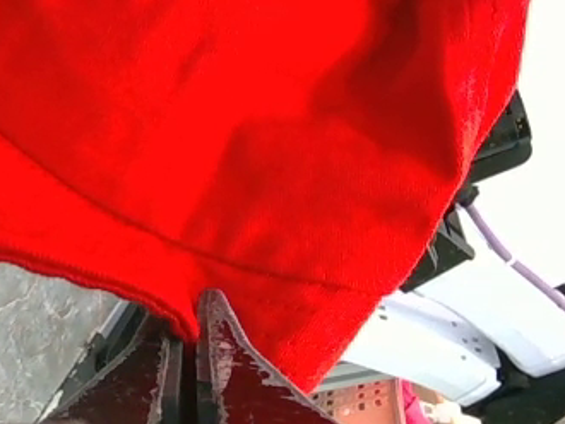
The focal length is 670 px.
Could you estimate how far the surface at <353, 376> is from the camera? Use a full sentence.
Looking through the camera, the surface at <353, 376> is about 78.1 centimeters away.
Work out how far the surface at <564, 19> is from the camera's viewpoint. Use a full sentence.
The image puts the surface at <564, 19> at a depth of 77.9 centimeters.
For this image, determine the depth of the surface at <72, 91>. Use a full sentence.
As far as I can tell, the surface at <72, 91> is 18.0 centimeters from the camera.
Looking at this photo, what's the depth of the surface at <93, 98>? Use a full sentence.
The distance between the lens and the surface at <93, 98> is 18.2 centimeters.
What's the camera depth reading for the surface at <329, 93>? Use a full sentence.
Relative to the camera, the surface at <329, 93> sits at a depth of 21.4 centimeters.
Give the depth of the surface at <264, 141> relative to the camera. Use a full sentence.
The z-distance from the camera to the surface at <264, 141> is 20.4 centimeters.
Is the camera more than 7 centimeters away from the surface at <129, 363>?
Yes
